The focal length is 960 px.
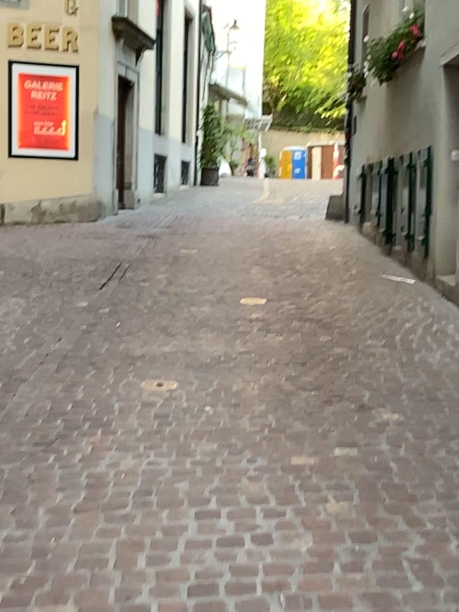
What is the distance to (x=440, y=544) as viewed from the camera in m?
3.03

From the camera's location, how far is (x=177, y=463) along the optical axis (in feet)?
12.6

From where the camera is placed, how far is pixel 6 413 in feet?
14.7

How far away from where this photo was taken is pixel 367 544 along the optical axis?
119 inches

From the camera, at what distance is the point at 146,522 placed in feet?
10.7

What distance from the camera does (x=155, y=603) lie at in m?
2.68

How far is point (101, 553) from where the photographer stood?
9.89ft
